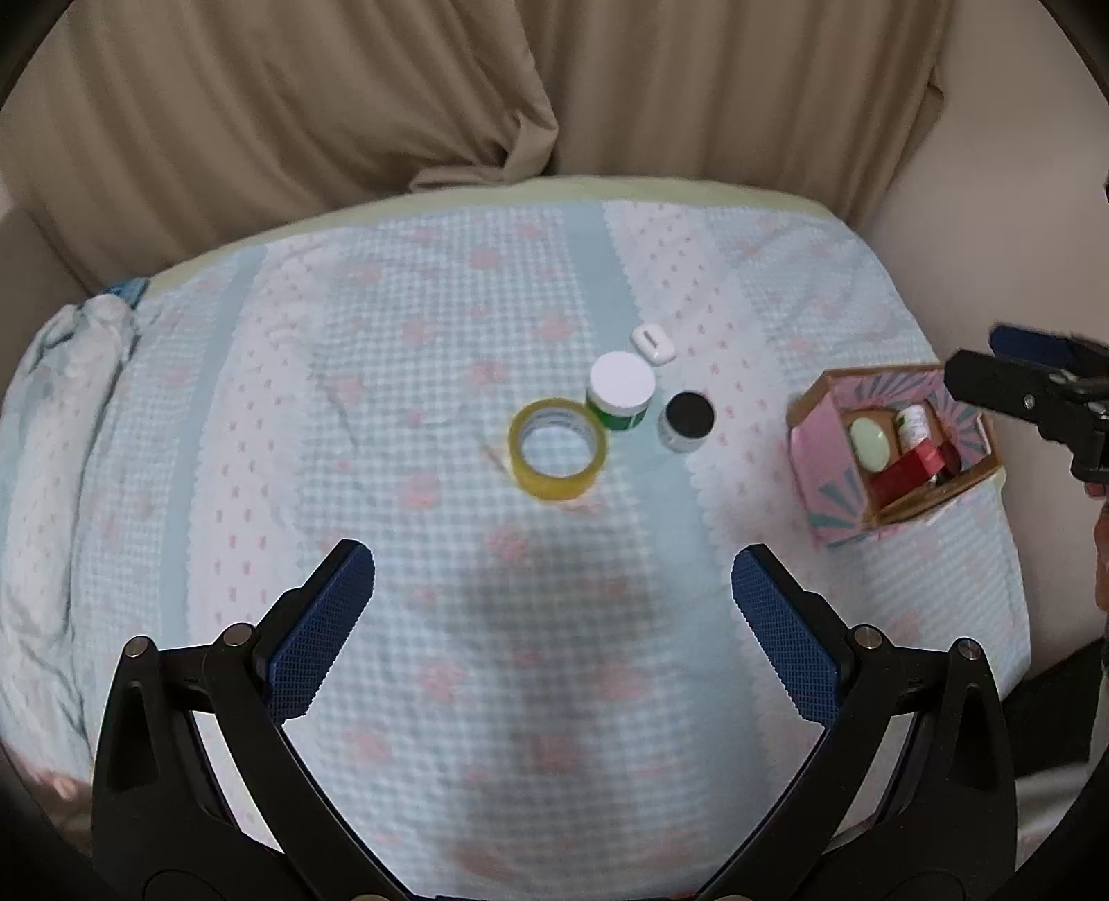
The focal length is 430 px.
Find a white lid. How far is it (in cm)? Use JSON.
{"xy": [620, 390], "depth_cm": 45.2}
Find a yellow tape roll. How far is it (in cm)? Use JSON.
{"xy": [558, 450], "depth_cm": 47.2}
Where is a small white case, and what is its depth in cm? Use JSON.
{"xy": [653, 342], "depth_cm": 53.4}
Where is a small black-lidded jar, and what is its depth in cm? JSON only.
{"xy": [686, 421], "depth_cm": 45.2}
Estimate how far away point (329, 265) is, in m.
0.605
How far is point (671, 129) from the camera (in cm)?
67.8
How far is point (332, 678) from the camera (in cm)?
33.4
